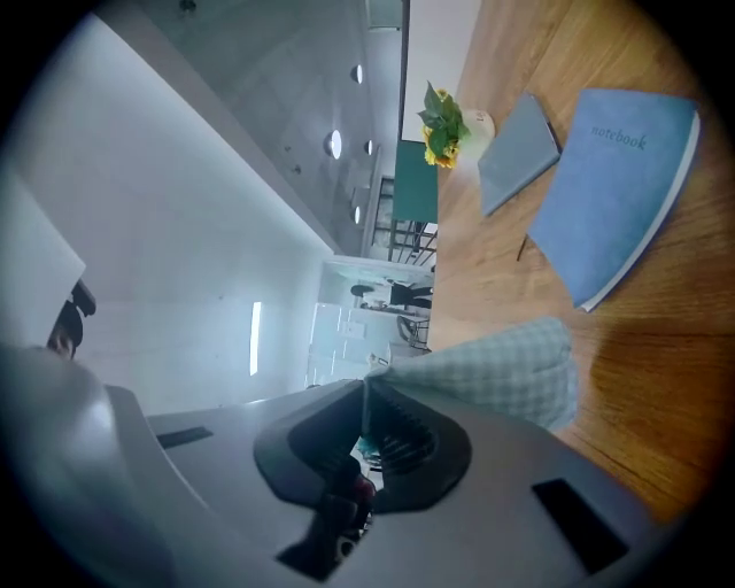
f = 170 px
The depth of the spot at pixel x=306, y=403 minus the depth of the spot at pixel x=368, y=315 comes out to -3.25 meters.
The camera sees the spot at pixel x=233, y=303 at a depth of 2.31 meters.
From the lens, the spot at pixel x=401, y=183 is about 1.01 meters away.
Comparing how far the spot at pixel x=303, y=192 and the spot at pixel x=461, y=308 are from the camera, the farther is the spot at pixel x=303, y=192.
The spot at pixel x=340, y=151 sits 2.65 meters from the camera.
